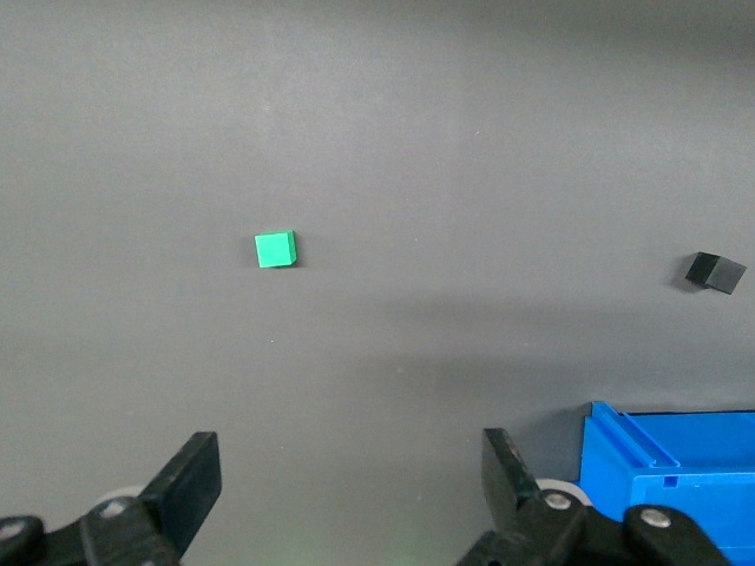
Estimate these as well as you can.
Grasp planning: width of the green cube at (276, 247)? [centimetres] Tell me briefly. Close to 4.1 centimeters.
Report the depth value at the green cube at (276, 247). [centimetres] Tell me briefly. Roughly 49.9 centimeters.
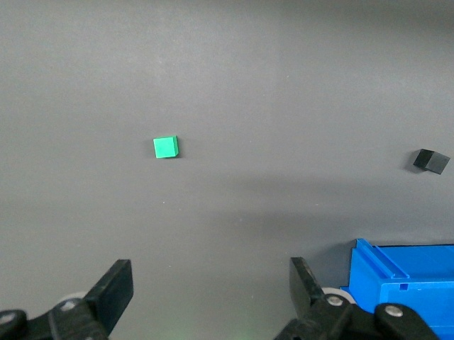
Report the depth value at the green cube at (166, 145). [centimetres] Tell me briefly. Roughly 49.7 centimeters.
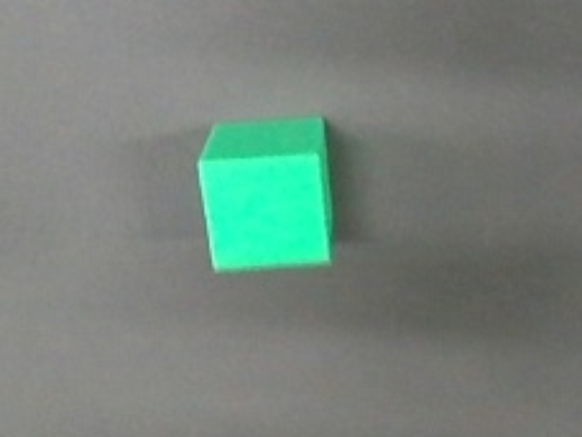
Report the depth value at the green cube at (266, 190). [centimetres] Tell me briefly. Roughly 28.8 centimeters.
